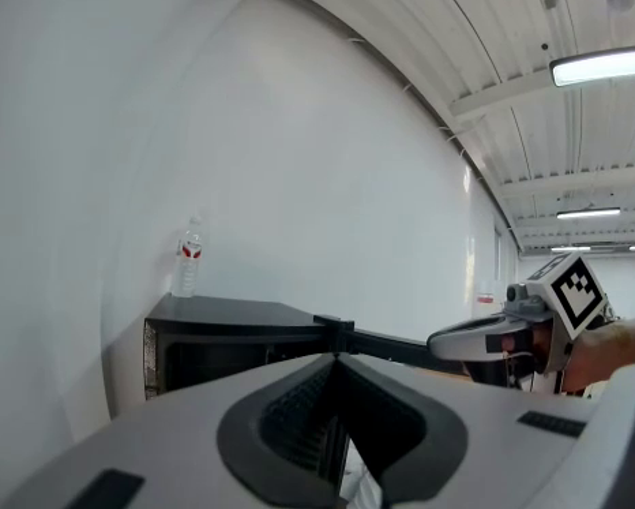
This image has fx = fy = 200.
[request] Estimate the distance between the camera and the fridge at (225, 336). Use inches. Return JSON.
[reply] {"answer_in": 12.4}
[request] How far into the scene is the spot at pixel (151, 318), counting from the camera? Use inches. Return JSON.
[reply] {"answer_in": 10.1}
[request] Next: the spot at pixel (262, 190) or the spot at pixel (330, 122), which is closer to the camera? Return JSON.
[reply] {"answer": "spot at pixel (262, 190)"}
